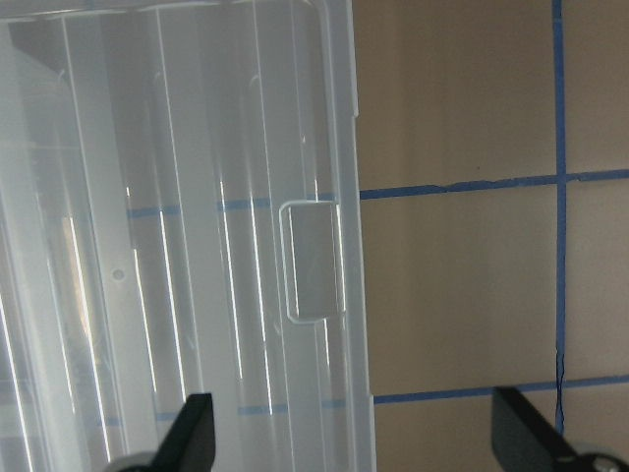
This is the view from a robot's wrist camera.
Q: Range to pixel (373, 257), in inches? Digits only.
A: 19.7
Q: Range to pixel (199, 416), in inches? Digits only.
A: 5.1
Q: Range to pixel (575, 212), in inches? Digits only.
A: 19.4
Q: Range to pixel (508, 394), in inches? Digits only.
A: 5.4
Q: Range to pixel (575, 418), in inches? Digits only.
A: 21.0
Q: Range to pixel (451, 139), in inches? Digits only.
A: 18.9
